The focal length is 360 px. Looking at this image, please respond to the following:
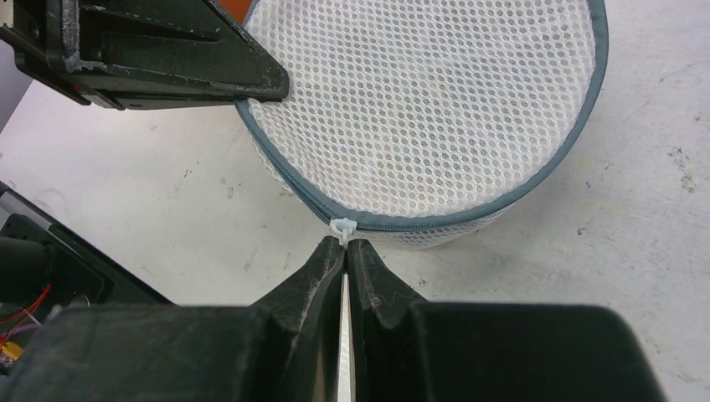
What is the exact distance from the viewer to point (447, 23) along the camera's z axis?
6.30 inches

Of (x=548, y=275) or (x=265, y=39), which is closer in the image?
(x=265, y=39)

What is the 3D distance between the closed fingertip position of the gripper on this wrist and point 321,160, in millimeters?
37

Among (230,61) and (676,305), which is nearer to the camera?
(230,61)

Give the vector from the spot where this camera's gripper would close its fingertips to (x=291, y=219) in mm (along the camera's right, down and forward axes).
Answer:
(-47, -2, 151)

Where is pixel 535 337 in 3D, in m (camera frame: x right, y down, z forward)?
(0.016, 0.012, 0.032)

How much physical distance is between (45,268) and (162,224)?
0.136 m

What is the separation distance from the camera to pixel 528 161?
0.142m

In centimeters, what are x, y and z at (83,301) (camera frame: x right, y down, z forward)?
(-25.9, 9.7, 34.6)

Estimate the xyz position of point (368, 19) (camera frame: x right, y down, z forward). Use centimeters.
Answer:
(0.8, -8.4, 16.8)

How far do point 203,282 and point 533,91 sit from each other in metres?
0.288

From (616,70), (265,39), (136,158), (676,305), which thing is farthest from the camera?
(136,158)

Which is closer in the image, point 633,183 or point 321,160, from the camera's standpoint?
point 321,160

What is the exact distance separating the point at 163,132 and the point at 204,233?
0.135 m

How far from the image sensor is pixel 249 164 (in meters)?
0.332

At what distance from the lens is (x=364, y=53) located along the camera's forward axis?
165mm

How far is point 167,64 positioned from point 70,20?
0.108ft

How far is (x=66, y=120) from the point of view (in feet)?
1.504

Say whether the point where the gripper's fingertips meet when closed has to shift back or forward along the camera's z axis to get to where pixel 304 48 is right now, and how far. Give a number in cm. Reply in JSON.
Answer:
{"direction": "forward", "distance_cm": 2.2}

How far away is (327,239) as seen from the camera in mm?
136

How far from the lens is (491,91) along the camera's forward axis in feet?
0.497

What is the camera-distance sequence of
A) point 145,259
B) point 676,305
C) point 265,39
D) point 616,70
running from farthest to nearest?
point 145,259, point 616,70, point 676,305, point 265,39

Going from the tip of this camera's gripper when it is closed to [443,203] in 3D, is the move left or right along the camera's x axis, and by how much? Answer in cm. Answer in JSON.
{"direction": "right", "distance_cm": 3.9}

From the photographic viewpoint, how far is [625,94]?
239 millimetres

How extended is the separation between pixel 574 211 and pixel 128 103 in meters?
0.260

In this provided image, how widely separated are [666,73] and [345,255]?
0.255m

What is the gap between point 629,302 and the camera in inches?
8.12
